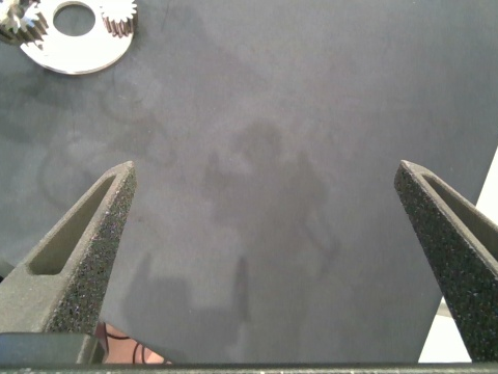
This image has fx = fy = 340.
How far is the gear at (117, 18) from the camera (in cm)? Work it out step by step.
Actual size ≈ 3.7 cm
Opposite edges: (103, 18), (136, 18)
Size in pixels = 136 − 103 = 33 px
Distance = focal length × actual size / size in pixels = 340 × 3.7 / 33 = 38.1 cm
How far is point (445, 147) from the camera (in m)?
0.466
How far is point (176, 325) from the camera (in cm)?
35.8
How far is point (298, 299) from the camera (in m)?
0.386
